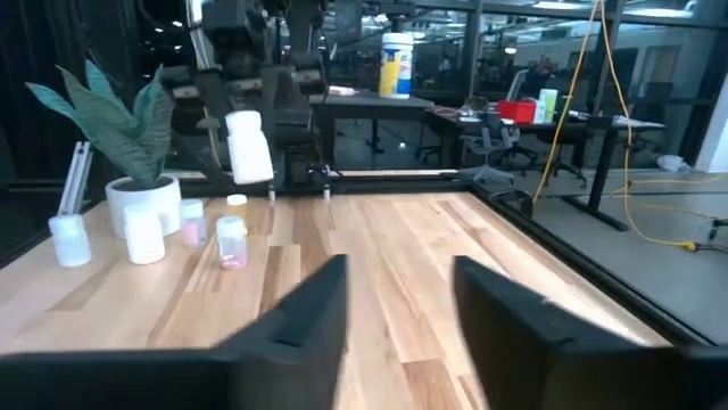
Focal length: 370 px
Q1. Please report the distance between the fingertips and the white ribbed cap near (x=243, y=121).
A. 67.0 centimetres
B. 32.3 centimetres
A1. B. 32.3 centimetres

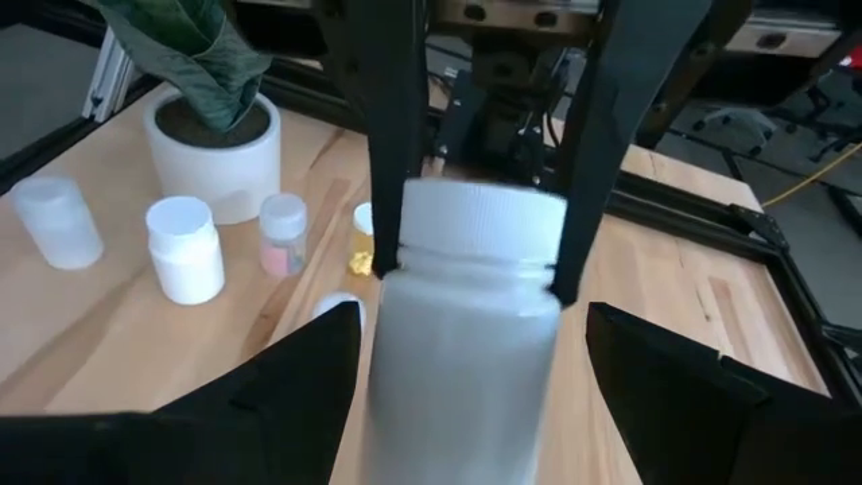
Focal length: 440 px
Q2. Please report the distance between the fingertips and the white ribbed cap near (x=468, y=220).
A. 7.4 centimetres
B. 3.4 centimetres
C. 5.0 centimetres
D. 10.9 centimetres
A2. B. 3.4 centimetres

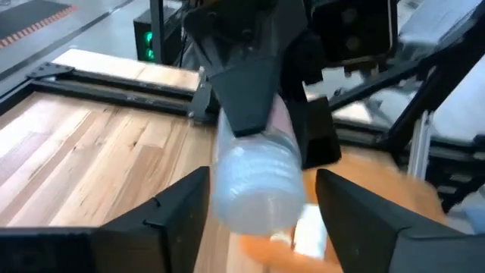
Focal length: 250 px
Q3. Please report the distance between the fingertips and the bottle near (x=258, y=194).
A3. 2.4 centimetres

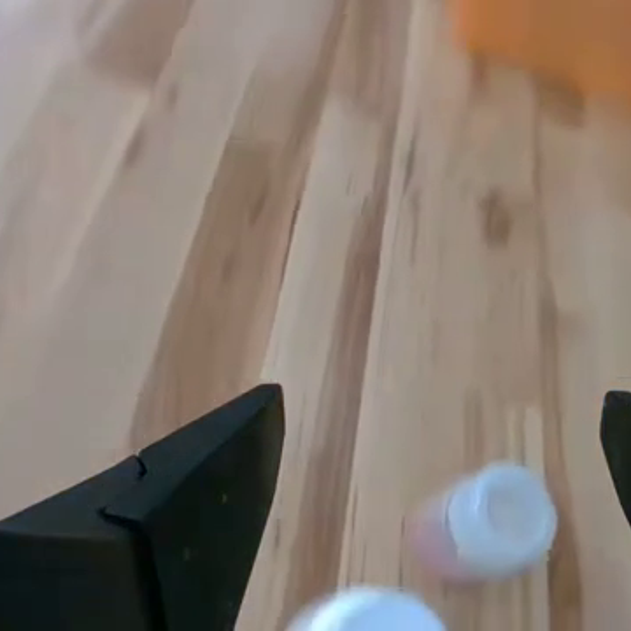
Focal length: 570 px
Q4. Please report the distance between the fingertips and the bottle near (x=484, y=528).
A. 4.3 centimetres
B. 8.6 centimetres
A4. B. 8.6 centimetres

